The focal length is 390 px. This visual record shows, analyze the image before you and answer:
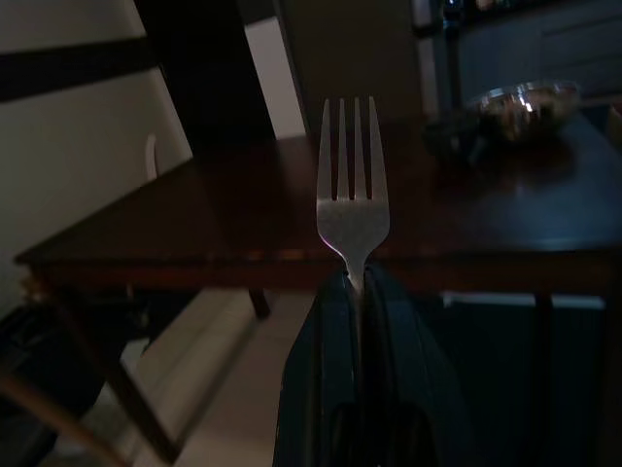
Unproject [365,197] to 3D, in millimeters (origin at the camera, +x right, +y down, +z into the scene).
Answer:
(17, -10, 121)

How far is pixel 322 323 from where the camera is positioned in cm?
8.3

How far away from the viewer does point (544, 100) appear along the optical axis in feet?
2.17

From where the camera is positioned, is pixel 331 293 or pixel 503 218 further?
pixel 503 218

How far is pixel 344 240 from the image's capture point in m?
0.12

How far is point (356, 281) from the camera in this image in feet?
0.35

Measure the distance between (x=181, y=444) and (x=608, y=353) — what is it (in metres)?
1.08

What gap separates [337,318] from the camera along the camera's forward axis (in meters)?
0.08

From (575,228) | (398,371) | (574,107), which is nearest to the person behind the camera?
(398,371)

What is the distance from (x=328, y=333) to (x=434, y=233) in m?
0.41

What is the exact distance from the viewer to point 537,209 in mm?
449

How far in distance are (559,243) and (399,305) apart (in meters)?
0.39

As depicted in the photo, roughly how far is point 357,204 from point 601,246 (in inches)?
14.57

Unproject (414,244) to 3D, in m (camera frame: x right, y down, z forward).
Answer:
(0.119, 0.018, 0.451)

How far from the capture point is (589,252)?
383 mm

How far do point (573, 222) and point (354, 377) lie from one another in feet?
1.42

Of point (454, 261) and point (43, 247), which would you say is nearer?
point (454, 261)

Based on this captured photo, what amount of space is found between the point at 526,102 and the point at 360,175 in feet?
2.29

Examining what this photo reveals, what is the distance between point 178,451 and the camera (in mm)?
1019

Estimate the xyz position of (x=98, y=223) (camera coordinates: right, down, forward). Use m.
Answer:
(-0.452, -0.012, 0.835)

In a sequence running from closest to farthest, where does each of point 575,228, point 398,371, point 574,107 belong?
point 398,371
point 575,228
point 574,107

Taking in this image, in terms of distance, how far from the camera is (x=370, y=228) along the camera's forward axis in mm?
117

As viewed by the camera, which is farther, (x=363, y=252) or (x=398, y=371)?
(x=363, y=252)
